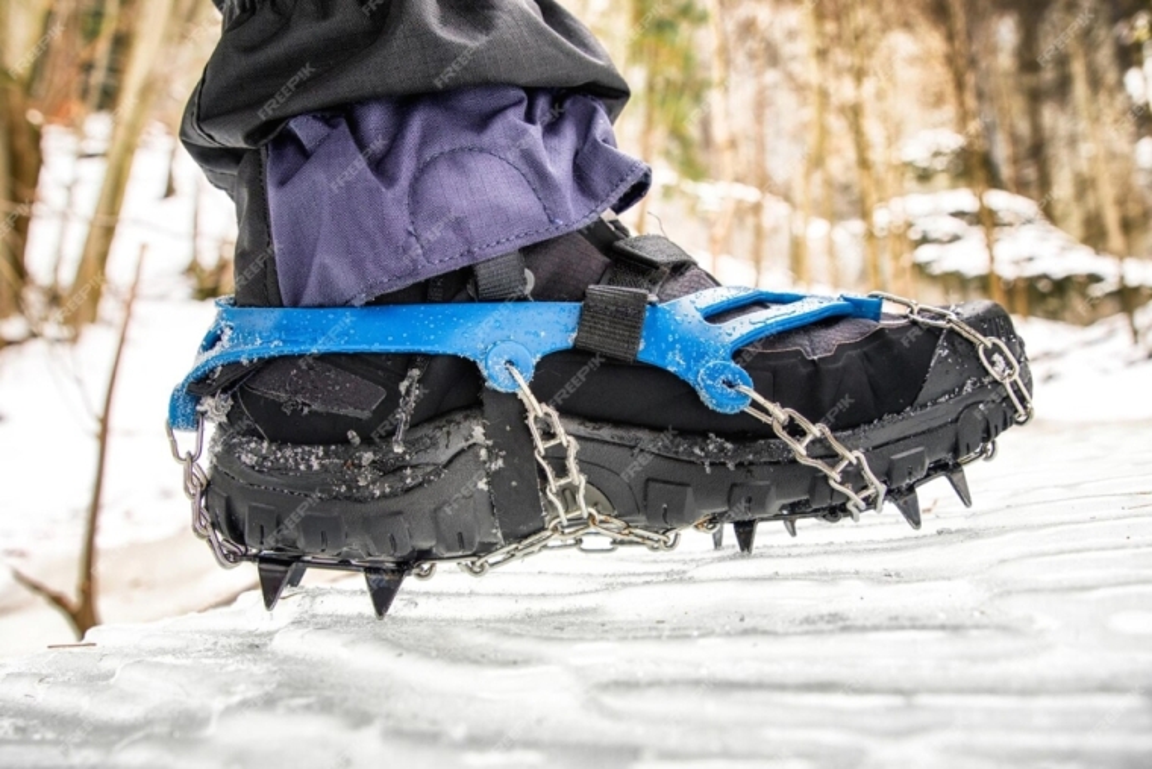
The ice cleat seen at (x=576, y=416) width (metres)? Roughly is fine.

0.11 metres

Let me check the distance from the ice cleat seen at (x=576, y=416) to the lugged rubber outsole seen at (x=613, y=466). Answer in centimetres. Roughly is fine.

2 centimetres

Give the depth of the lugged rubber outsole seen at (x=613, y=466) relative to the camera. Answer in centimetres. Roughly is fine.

43 centimetres

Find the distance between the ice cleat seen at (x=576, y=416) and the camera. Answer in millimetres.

428 millimetres

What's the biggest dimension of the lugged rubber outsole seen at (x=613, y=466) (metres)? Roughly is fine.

0.29 metres

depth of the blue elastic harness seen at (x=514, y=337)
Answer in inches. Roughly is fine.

16 inches

